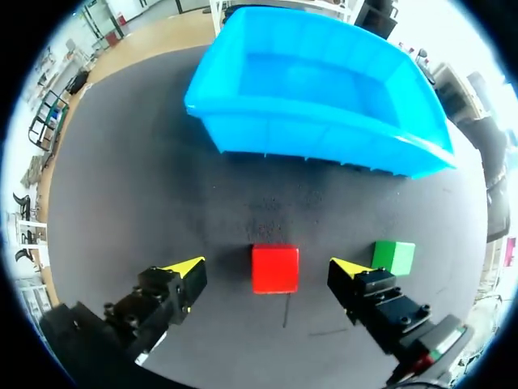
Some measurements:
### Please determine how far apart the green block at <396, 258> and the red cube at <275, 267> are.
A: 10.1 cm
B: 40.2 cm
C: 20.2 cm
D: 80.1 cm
A: 10.1 cm

